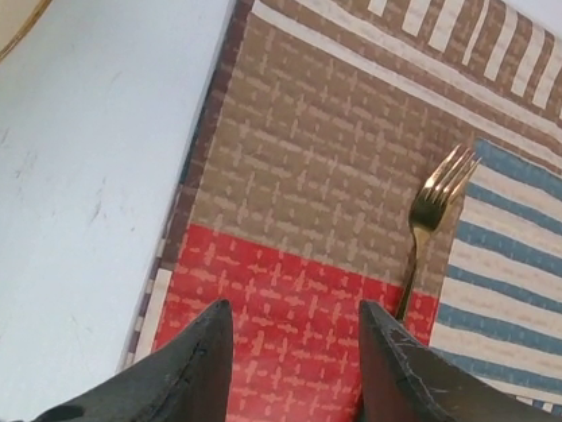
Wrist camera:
Prompt: Which answer, right or left, is the true side of the gripper where the fork located at (x=446, y=184) sits in the camera view?
Response: right

Prompt: Which edge of the photo, left or right, is the placemat located at (x=368, y=59) nearer to?
Response: right

